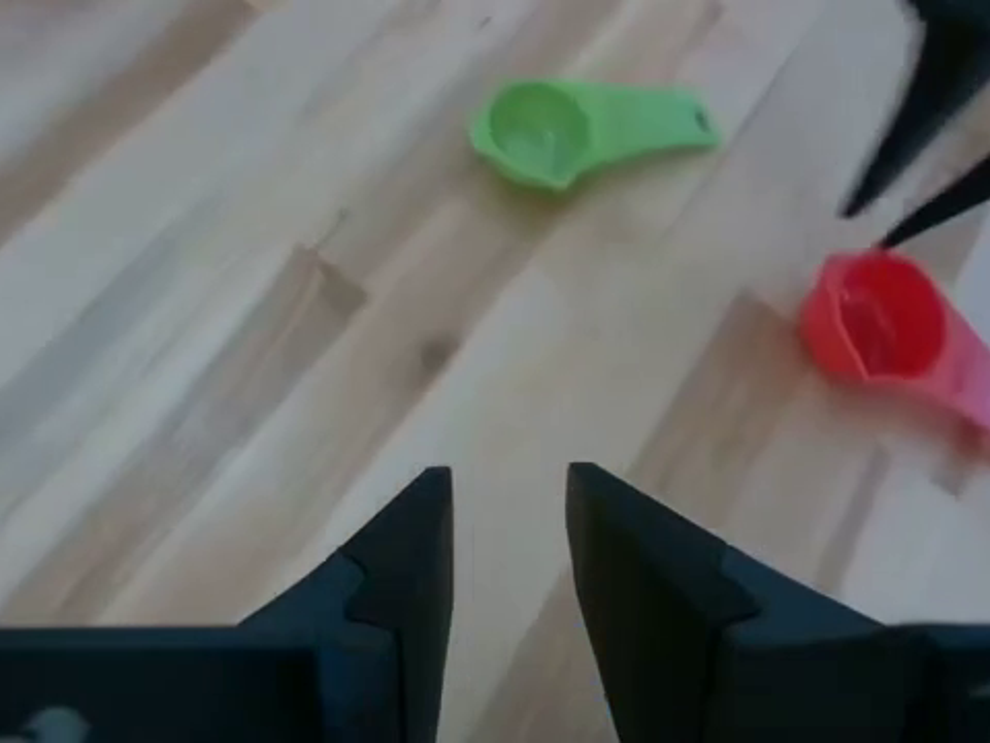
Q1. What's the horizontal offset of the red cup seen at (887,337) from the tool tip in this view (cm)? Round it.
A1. 20 centimeters to the right

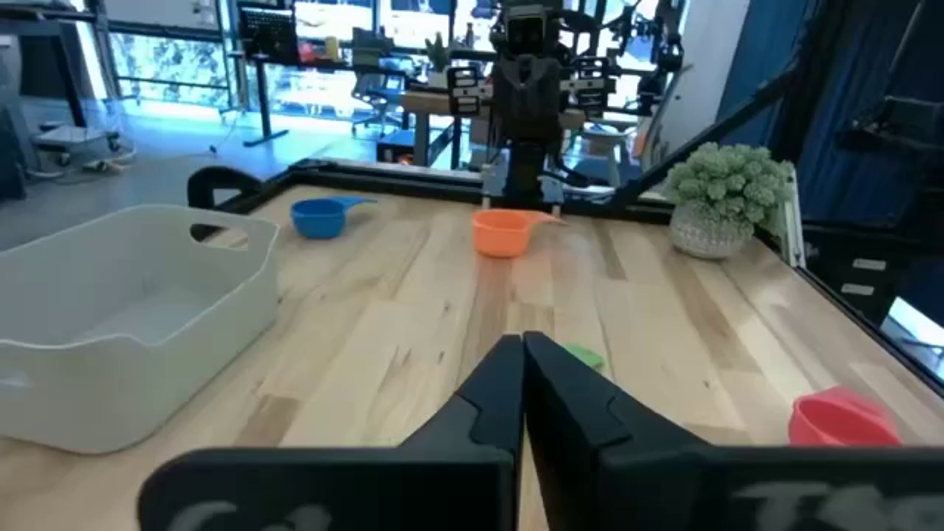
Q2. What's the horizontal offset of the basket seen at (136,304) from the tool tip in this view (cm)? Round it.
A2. 31 centimeters to the left

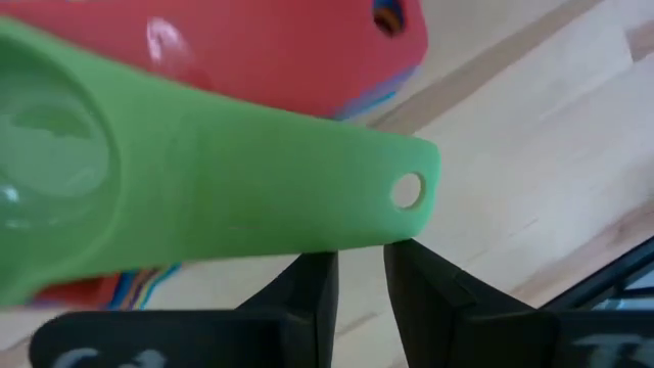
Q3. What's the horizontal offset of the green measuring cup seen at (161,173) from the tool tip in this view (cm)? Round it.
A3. 5 centimeters to the left

